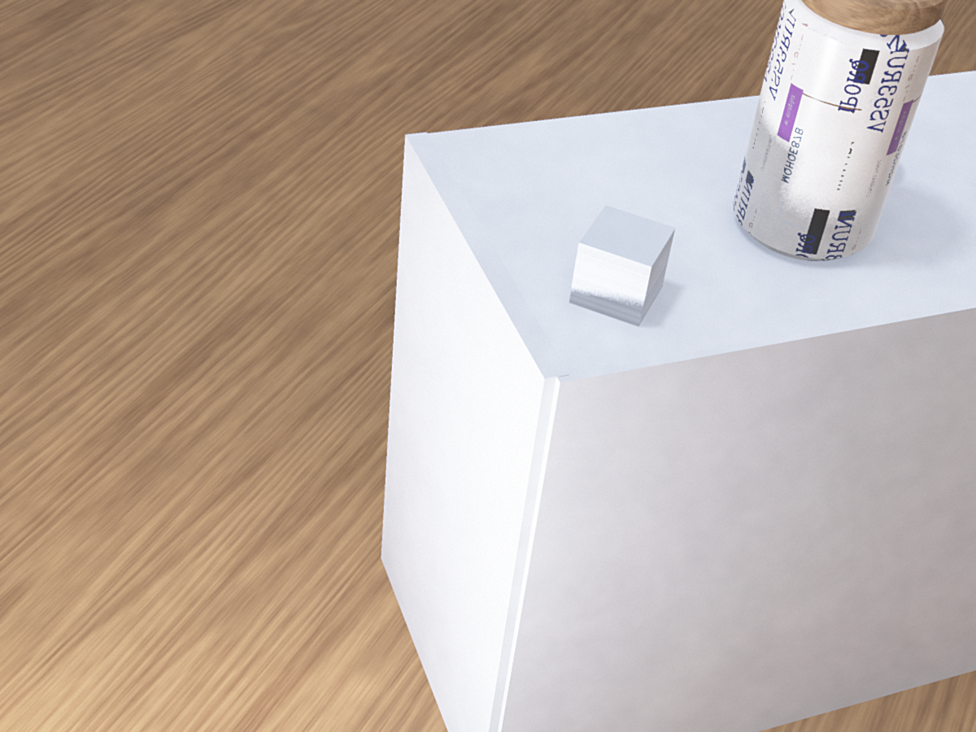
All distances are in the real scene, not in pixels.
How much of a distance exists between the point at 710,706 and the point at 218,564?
34.4 cm

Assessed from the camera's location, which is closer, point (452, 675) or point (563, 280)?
point (563, 280)

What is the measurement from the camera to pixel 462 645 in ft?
2.55

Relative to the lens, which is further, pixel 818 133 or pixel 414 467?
pixel 414 467

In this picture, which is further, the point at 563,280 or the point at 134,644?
the point at 134,644

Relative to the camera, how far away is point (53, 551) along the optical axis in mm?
920

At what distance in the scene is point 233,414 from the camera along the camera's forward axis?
1036 mm

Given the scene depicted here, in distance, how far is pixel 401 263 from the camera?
766mm

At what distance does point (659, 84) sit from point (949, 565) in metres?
0.81

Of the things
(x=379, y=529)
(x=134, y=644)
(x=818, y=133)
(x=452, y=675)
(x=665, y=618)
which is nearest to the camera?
(x=818, y=133)

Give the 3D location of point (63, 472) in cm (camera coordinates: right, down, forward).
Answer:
(-30.7, 7.7, 97.5)

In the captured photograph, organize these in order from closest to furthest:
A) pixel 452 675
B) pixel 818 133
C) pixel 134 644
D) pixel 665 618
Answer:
1. pixel 818 133
2. pixel 665 618
3. pixel 452 675
4. pixel 134 644

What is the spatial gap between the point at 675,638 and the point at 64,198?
29.35 inches

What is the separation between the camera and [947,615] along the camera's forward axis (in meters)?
0.85

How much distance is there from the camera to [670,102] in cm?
145.5

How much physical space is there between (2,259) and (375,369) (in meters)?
0.34

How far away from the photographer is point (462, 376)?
2.267 feet

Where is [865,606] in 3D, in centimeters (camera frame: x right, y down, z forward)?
(22.5, 14.3, 80.3)

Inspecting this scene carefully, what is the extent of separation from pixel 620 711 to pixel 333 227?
0.59 m

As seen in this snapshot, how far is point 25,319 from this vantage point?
43.17 inches

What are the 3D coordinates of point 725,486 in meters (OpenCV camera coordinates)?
(0.119, 0.060, 0.673)

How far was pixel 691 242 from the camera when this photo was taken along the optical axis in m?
0.67

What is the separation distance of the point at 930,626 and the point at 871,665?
0.04 m
